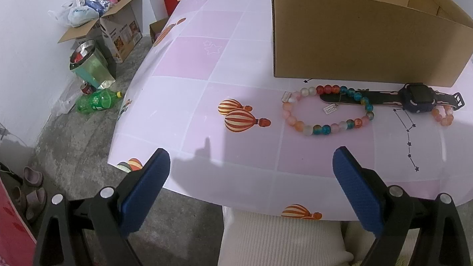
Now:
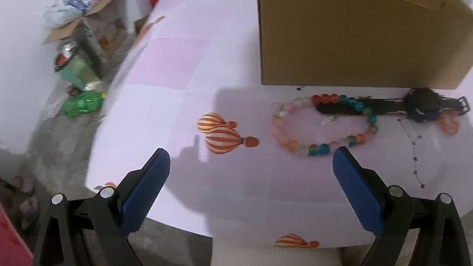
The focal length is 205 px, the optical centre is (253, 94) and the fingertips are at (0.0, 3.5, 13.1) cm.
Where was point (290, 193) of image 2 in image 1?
[296, 166]
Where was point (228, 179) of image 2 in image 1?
[243, 153]
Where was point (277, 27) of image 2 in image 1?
[286, 27]
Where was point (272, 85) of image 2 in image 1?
[282, 78]
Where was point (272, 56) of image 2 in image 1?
[283, 51]
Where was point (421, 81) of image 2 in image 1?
[416, 77]
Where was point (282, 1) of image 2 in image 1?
[290, 6]
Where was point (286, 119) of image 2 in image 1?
[294, 105]
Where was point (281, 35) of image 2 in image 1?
[290, 34]
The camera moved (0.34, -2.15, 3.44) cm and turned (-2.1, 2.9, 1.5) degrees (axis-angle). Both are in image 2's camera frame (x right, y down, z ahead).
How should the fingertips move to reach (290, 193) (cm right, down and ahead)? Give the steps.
Same point in image 1: (296, 166)
Lens distortion: too large to triangulate
Depth by eye ≈ 15.5 cm
Right of the camera ≈ 3.1 cm
Down from the camera ≈ 8.2 cm
Offset = (right, down, depth) - fingertips = (3.1, 8.2, 15.5) - (0.0, 3.5, 13.1) = (3.1, 4.7, 2.4) cm
Is that point where the fingertips would close? no
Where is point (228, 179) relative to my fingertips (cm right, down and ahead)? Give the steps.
Same point in image 1: (243, 153)
Lens distortion: too large to triangulate
Depth by eye ≈ 16.5 cm
Right of the camera ≈ -2.2 cm
Down from the camera ≈ 7.3 cm
Offset = (right, down, depth) - fingertips = (-2.2, 7.3, 16.5) - (0.0, 3.5, 13.1) = (-2.2, 3.8, 3.4) cm
Is that point where the fingertips would close? no
